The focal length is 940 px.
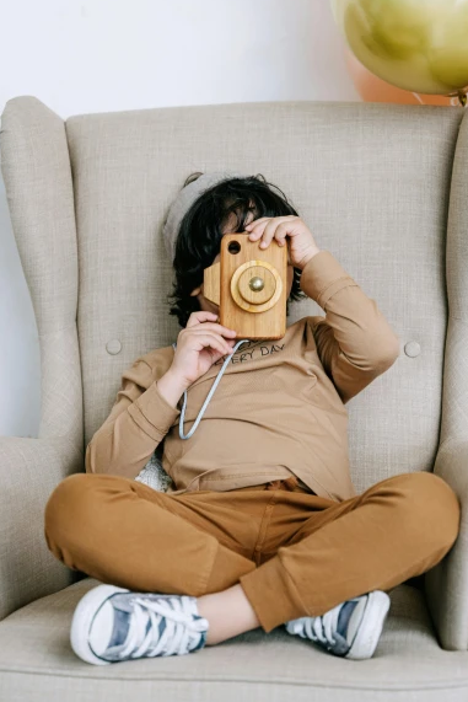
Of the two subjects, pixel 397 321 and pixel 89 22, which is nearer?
pixel 397 321

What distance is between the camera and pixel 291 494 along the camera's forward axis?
1.11 meters

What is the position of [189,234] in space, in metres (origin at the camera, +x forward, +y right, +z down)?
(1.28, -0.06, -0.16)

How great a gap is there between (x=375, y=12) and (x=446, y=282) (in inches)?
14.8

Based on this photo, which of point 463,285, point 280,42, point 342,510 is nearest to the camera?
point 342,510

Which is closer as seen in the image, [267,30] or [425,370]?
[425,370]

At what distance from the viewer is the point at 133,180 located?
139 cm

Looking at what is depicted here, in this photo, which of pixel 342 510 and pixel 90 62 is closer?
pixel 342 510

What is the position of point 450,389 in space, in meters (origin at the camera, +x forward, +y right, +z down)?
(1.28, 0.29, 0.05)

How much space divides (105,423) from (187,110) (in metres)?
0.50

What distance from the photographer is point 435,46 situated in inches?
46.2

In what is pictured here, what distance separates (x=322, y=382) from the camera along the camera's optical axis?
48.8 inches

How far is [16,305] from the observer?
1.61 metres

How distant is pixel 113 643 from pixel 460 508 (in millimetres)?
362

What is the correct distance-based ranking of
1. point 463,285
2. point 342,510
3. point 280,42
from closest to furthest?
point 342,510 < point 463,285 < point 280,42

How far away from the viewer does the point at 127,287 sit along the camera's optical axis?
1.38 metres

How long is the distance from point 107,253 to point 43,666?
0.68 metres

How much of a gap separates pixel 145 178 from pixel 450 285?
46 centimetres

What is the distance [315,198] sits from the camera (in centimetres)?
135

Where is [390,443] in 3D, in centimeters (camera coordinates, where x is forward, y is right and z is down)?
(129, 21, 12)

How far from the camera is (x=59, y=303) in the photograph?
1.37 meters

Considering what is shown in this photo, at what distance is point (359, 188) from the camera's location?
1345 millimetres

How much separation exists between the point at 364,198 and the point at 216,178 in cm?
21
